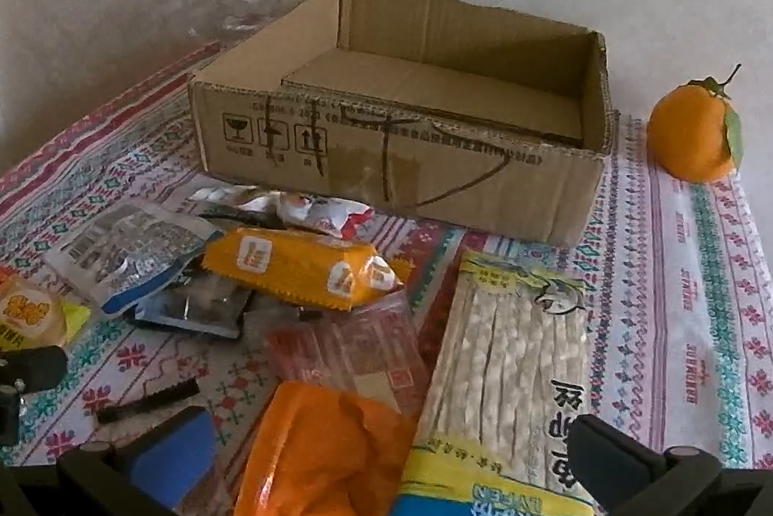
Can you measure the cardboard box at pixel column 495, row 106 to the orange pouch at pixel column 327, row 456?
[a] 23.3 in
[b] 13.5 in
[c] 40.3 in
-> b
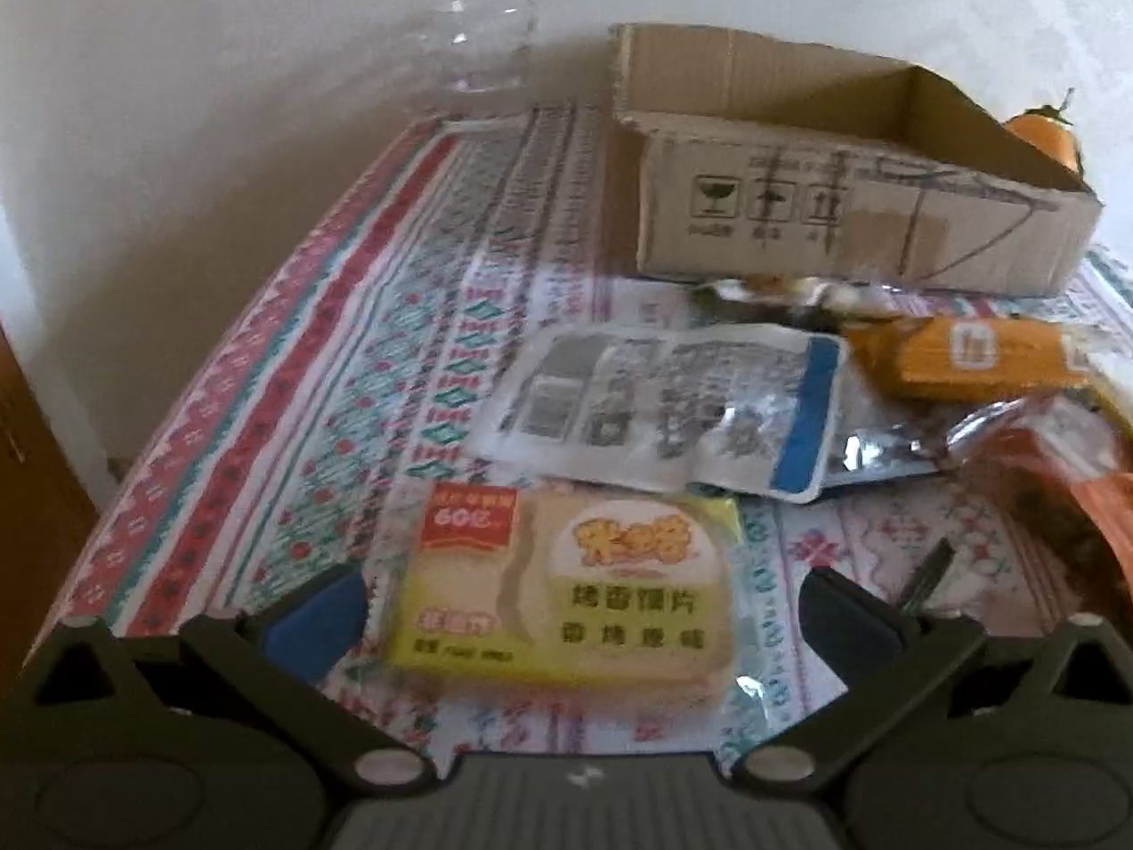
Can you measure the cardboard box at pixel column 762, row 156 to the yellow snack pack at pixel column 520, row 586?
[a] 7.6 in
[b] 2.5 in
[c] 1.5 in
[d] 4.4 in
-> a
